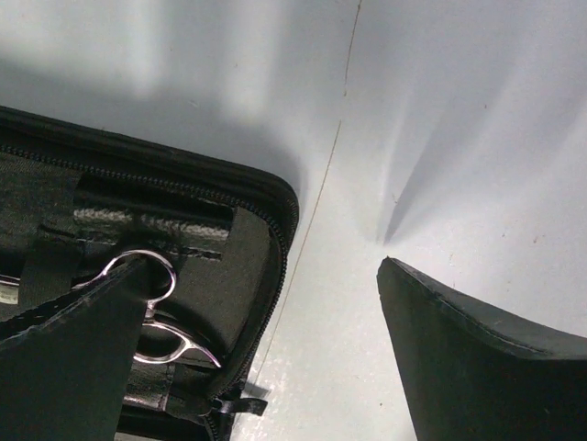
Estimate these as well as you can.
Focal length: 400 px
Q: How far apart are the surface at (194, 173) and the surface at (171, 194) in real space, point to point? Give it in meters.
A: That's roughly 0.013 m.
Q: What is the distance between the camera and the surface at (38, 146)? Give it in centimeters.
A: It's 12.5 cm away.
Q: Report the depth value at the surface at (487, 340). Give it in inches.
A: The depth is 3.1 in.
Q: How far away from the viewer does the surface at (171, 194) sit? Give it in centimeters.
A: I'd say 13.7 cm.
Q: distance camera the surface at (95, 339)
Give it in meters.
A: Maybe 0.099 m.
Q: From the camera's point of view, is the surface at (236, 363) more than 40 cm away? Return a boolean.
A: false
